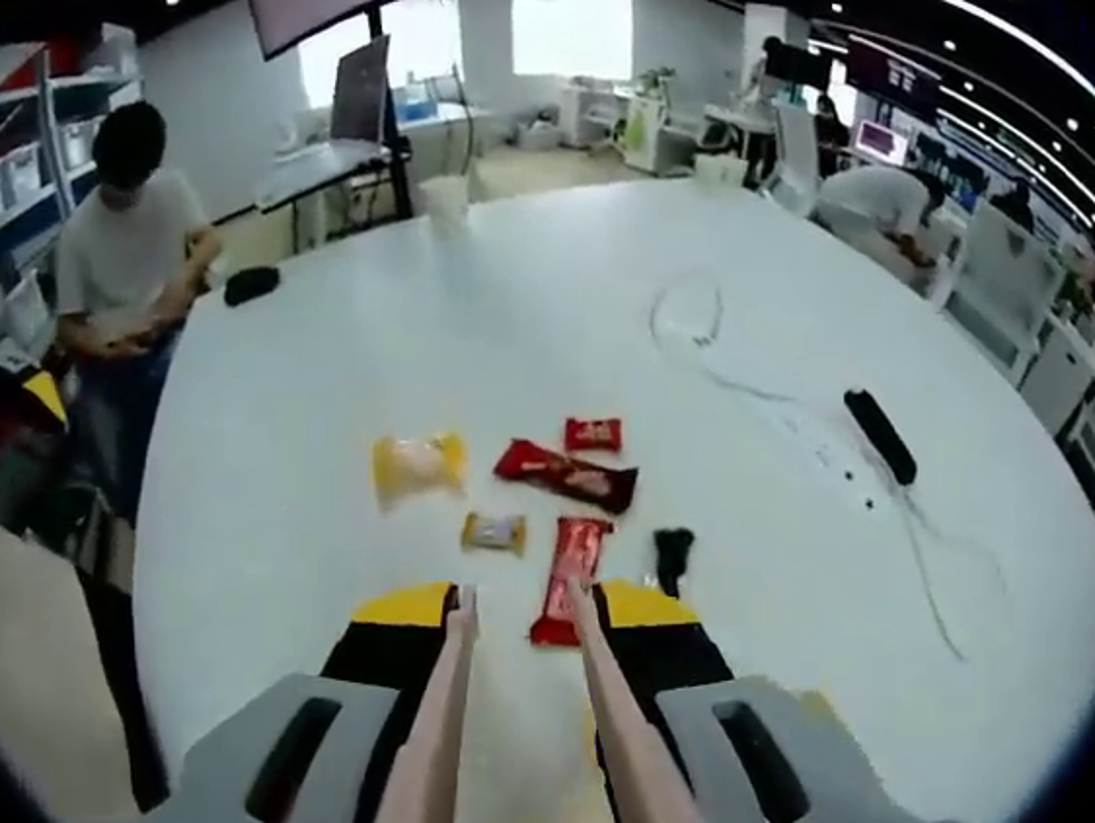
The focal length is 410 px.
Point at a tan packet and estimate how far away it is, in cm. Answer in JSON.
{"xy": [493, 533], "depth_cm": 25.8}
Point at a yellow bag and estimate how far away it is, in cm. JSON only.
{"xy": [419, 467], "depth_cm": 28.6}
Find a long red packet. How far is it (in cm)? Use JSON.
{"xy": [566, 556], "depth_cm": 23.6}
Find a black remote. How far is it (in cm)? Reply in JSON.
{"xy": [881, 433], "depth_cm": 28.0}
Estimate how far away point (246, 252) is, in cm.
265.6
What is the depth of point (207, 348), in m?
0.426
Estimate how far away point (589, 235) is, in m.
0.578
